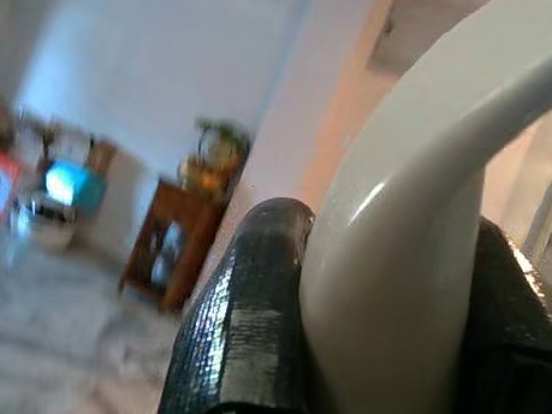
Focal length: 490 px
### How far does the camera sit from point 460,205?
about 5.5 cm

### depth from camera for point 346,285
about 5.6 cm

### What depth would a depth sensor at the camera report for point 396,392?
about 6.0 cm

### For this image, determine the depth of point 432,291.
about 5.7 cm

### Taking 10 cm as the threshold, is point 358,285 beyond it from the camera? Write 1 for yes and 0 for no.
0

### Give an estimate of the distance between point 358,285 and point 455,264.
about 1.2 cm

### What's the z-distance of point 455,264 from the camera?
about 5.7 cm

